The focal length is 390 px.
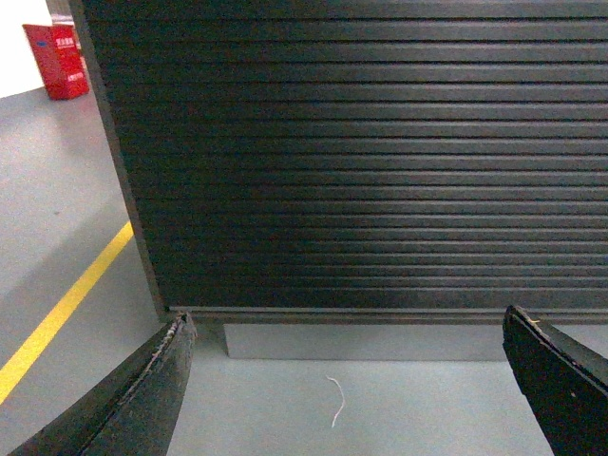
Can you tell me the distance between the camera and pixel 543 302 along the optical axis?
0.628 meters

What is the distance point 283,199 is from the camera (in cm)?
54.3

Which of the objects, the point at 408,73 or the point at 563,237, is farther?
the point at 563,237

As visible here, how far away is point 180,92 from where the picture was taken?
472mm

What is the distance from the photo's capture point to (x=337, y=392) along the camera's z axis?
2.311 feet

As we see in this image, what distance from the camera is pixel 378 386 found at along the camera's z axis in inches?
28.21

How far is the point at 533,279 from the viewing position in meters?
0.605

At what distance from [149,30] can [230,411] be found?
1.988 ft

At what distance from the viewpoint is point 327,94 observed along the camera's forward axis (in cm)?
46.8

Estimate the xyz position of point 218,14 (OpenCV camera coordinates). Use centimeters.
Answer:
(-10.7, -25.1, 42.8)

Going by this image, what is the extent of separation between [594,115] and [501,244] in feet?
0.678

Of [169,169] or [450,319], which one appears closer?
[169,169]

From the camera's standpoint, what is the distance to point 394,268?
0.598 m

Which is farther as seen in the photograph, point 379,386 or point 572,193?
point 379,386

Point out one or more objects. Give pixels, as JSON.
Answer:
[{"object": "thin white string", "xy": [341, 400]}, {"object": "red box", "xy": [57, 58]}]

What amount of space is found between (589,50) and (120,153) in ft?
1.981

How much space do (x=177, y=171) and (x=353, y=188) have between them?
9.74 inches

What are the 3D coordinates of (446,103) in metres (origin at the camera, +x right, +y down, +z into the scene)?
(0.168, -0.166, 0.474)
